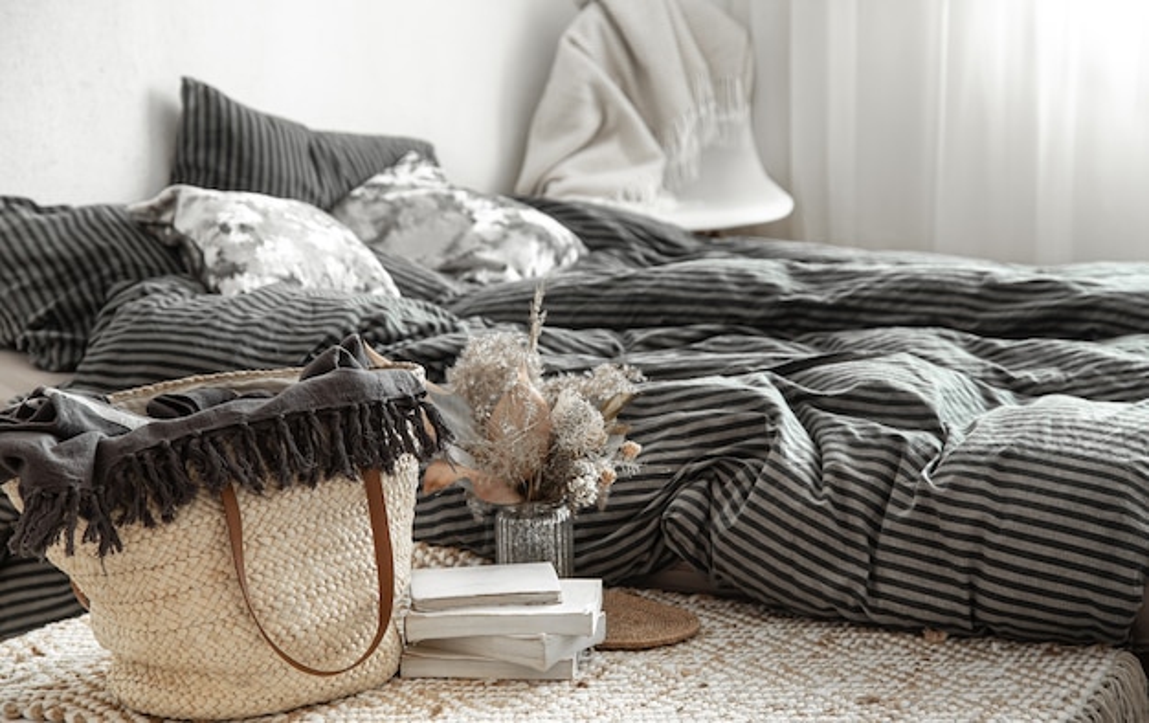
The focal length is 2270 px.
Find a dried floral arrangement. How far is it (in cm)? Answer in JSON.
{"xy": [533, 424], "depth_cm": 281.7}
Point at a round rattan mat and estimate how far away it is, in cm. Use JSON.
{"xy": [643, 622], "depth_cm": 287.2}
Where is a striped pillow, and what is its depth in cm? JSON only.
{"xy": [274, 151], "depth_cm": 435.8}
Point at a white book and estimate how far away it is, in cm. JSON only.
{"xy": [514, 615], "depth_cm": 268.5}
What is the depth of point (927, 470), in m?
2.88
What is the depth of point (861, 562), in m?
2.84
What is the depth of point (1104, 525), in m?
2.76
